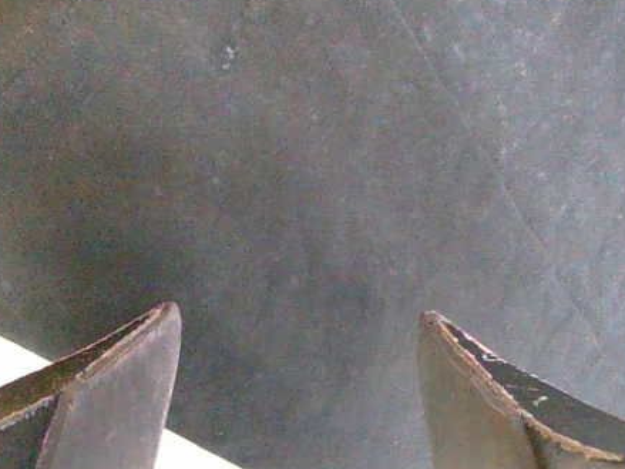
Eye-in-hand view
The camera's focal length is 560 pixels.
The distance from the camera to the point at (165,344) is 0.134 m.
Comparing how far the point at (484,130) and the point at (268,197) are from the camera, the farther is the point at (484,130).
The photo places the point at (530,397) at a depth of 0.087 m.
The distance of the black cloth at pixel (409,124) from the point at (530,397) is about 0.102 m.
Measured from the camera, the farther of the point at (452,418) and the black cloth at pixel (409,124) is the black cloth at pixel (409,124).
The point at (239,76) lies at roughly 0.146 m from the camera.
